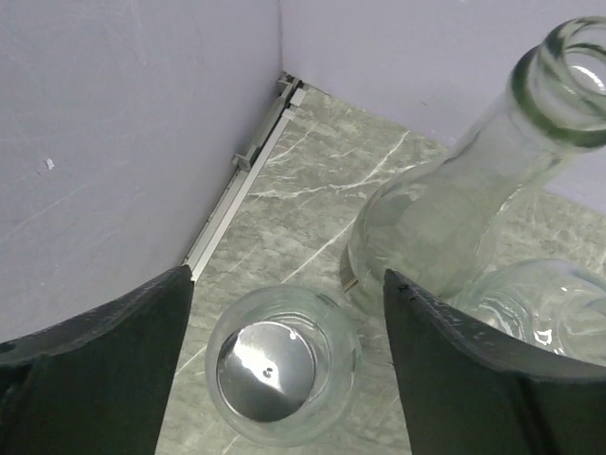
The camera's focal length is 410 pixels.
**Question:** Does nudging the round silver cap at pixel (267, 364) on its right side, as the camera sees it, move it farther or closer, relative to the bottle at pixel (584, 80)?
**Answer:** Farther

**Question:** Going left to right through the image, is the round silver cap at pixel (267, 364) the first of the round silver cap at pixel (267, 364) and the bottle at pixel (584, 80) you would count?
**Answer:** Yes

